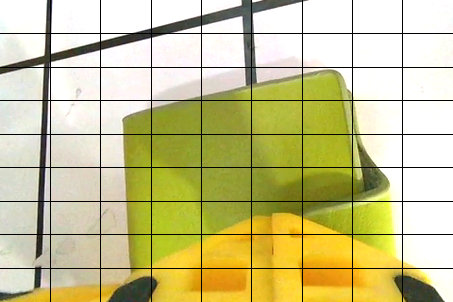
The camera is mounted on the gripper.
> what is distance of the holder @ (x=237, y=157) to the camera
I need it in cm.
Approximately 10cm
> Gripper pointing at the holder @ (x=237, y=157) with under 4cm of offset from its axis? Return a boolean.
True
